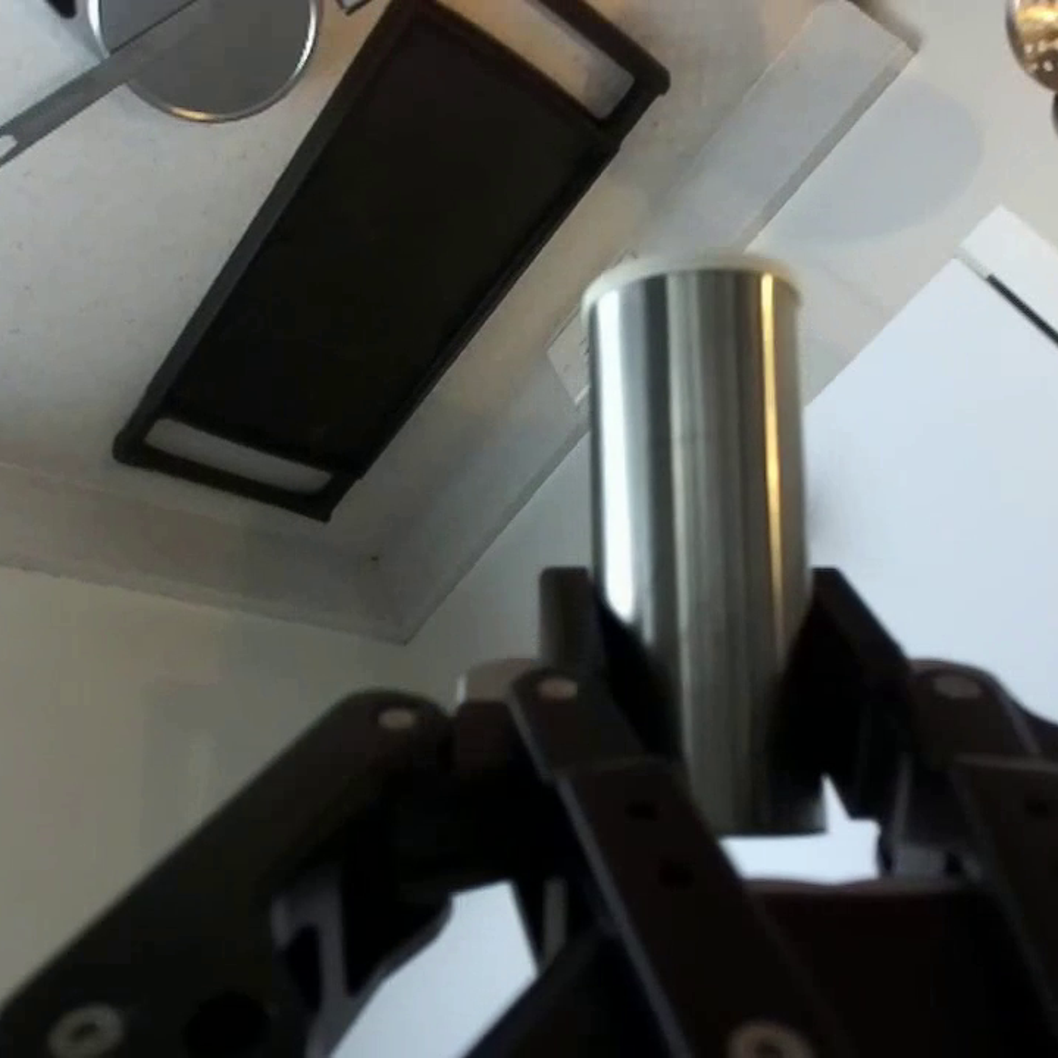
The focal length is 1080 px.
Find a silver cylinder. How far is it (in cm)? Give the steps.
Position in the image: (701, 567)
Edges: (593, 550), (803, 542)
Apparent size = sqrt((803 - 593)^2 + (550 - 542)^2) = 210 px
Actual size: about 2.9 cm
Distance = focal length * actual size / apparent size = 1080 * 2.9 / 210 = 14.9 cm
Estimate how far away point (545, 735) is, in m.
0.117
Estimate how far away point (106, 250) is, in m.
0.815
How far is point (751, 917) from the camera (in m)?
0.082
